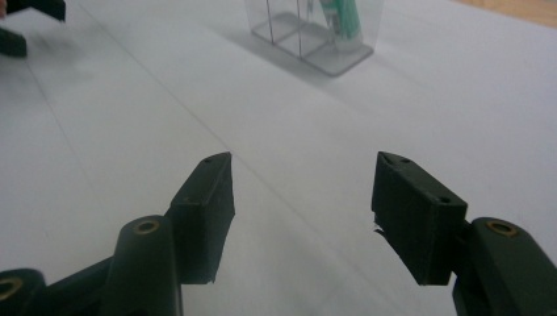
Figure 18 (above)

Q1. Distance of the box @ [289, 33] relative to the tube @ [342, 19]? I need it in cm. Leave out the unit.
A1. 6

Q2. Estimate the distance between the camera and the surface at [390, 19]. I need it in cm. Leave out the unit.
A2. 30

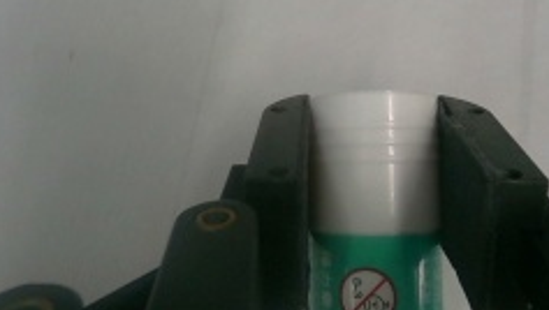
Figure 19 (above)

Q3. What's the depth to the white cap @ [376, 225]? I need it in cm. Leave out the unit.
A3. 9

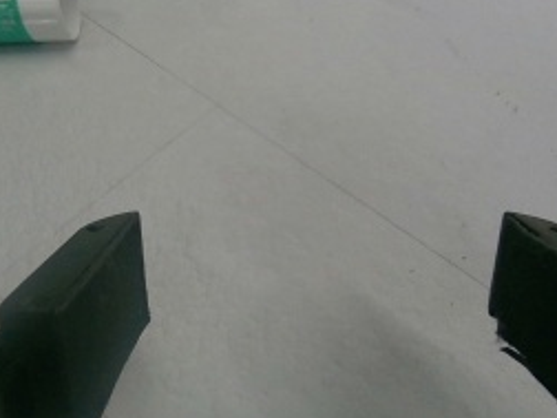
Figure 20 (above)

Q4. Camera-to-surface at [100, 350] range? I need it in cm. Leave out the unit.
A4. 8

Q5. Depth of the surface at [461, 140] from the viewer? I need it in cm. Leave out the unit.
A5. 17

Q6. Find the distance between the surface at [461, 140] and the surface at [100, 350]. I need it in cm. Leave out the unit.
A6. 14

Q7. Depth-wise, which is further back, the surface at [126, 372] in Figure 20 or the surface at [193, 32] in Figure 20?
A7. surface at [193, 32] in Figure 20

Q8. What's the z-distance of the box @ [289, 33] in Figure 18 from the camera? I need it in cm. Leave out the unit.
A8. 26

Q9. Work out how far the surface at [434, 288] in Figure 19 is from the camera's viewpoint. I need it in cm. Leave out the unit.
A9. 9

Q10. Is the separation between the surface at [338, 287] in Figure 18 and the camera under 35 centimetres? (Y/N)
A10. Y

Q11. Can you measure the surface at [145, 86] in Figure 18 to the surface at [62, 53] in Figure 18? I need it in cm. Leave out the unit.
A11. 14

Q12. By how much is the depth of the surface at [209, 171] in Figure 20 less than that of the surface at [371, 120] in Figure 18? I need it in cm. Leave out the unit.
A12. 6

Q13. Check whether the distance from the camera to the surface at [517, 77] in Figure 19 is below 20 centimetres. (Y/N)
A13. Y

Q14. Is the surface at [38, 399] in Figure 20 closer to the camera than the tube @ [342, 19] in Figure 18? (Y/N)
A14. Y

